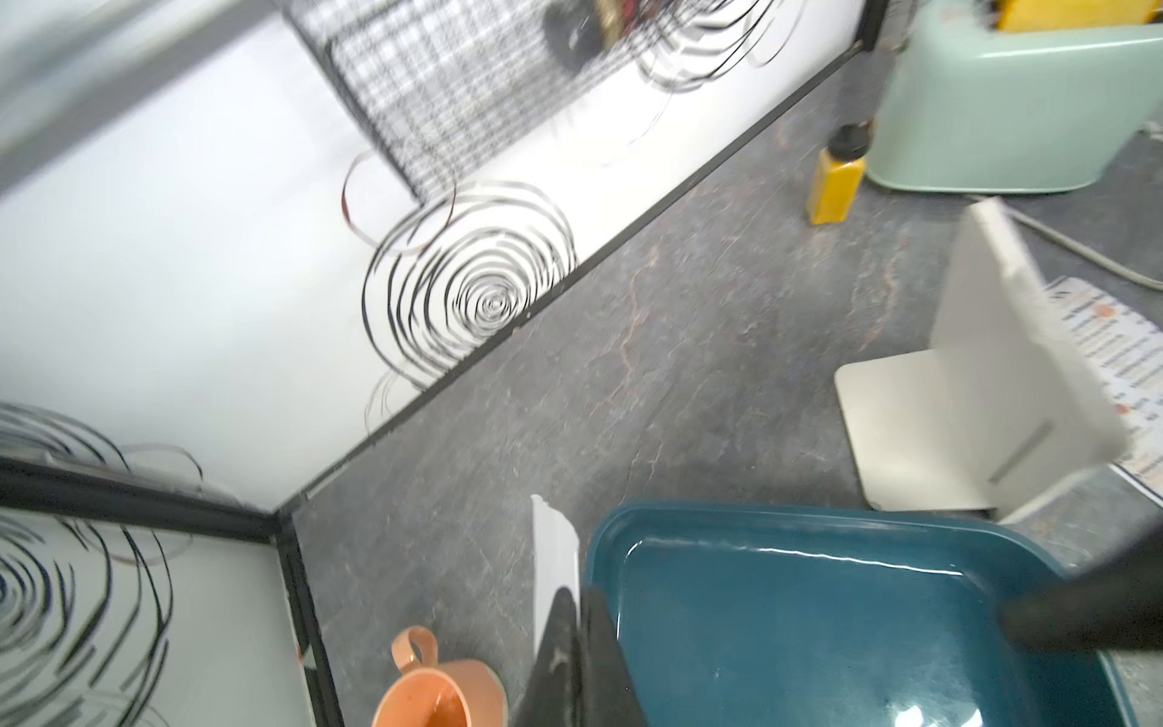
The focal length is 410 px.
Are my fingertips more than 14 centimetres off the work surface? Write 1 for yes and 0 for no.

1

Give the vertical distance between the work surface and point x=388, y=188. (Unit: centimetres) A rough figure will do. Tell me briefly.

Point x=388, y=188 is 22 centimetres above the work surface.

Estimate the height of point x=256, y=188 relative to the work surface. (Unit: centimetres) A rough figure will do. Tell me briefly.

Point x=256, y=188 is 29 centimetres above the work surface.

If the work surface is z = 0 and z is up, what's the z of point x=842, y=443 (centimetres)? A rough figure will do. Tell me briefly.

Relative to the work surface, the height of point x=842, y=443 is 0 centimetres.

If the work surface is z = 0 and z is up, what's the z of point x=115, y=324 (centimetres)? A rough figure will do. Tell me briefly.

Measured up from the work surface, point x=115, y=324 is at 27 centimetres.

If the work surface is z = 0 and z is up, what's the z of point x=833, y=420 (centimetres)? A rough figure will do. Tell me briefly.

Relative to the work surface, the height of point x=833, y=420 is 0 centimetres.

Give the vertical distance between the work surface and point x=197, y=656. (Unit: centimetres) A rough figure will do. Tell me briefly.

Relative to the work surface, the height of point x=197, y=656 is 7 centimetres.

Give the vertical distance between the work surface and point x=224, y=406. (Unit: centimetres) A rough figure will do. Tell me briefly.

Point x=224, y=406 is 14 centimetres above the work surface.

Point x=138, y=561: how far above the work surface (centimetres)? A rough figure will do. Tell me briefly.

Relative to the work surface, the height of point x=138, y=561 is 12 centimetres.

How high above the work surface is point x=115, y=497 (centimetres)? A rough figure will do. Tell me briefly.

Point x=115, y=497 is 16 centimetres above the work surface.

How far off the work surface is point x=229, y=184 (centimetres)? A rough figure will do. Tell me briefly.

Point x=229, y=184 is 30 centimetres above the work surface.

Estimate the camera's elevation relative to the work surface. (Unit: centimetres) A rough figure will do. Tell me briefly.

The lens's height over the work surface is 46 centimetres.

